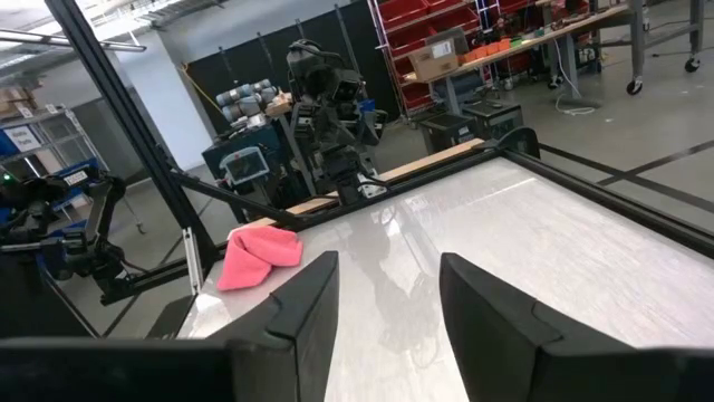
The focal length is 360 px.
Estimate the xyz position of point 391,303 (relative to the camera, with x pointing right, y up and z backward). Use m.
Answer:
(0.045, -0.140, -0.503)

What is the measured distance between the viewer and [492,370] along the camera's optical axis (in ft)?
0.24

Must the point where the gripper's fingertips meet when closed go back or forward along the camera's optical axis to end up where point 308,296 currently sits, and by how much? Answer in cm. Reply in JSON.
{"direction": "back", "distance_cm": 3.5}

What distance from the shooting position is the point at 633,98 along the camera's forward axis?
2.74 metres

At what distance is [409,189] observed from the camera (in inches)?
32.02

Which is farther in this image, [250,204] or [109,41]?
[109,41]

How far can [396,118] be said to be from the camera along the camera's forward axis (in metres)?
3.91

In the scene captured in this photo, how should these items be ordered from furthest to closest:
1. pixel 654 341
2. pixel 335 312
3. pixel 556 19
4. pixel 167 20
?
pixel 167 20 > pixel 556 19 > pixel 654 341 > pixel 335 312

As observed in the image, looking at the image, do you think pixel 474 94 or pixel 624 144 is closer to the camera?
pixel 624 144

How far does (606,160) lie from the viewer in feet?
6.91

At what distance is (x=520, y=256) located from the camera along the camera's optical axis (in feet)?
1.63

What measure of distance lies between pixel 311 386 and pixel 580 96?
3.71 metres

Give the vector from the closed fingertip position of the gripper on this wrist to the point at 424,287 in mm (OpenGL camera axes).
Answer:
(81, -101, -399)

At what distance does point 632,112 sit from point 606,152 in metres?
0.67

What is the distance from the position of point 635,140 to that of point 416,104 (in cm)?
195.3

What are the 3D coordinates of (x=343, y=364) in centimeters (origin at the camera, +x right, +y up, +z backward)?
(-1.9, -19.5, -43.3)

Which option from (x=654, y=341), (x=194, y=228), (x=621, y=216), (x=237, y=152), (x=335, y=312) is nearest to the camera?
(x=335, y=312)

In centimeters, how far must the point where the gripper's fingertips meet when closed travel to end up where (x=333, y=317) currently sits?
2.9

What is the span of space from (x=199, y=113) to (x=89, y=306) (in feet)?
8.49

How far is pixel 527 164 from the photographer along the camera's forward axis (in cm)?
71.3

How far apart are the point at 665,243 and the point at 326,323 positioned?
0.51m

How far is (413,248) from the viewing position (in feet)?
1.97

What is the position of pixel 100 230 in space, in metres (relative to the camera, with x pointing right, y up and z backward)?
(-0.551, -0.061, -0.766)

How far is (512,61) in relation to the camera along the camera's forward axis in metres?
3.87

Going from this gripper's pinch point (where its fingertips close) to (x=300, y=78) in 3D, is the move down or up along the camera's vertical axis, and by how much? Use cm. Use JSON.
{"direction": "up", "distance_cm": 23.9}

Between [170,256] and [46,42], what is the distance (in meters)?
2.93
